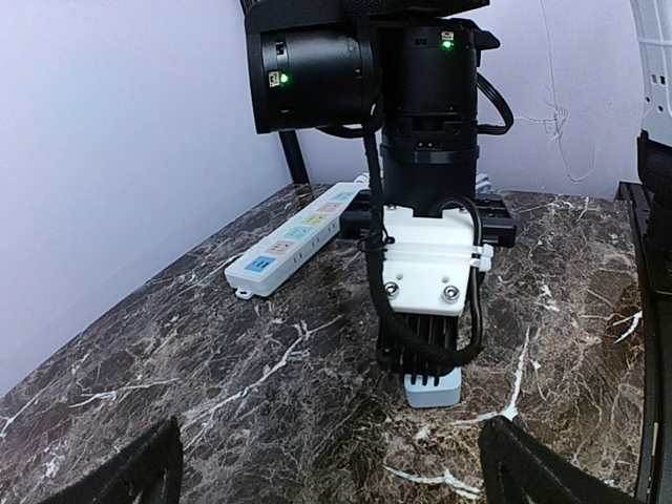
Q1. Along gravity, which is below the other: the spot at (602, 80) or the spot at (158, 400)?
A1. The spot at (158, 400) is lower.

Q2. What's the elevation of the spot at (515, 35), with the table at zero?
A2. Its height is 25.1 centimetres.

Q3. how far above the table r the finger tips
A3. I'd estimate 15.8 centimetres.

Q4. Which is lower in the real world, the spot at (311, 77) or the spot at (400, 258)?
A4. It's the spot at (400, 258).

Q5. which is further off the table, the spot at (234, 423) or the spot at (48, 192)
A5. The spot at (48, 192) is higher.

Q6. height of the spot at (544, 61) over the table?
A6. Its height is 20.4 centimetres.

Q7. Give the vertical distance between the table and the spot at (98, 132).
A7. It's 27.3 centimetres up.

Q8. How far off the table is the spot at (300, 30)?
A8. Its height is 26.9 centimetres.

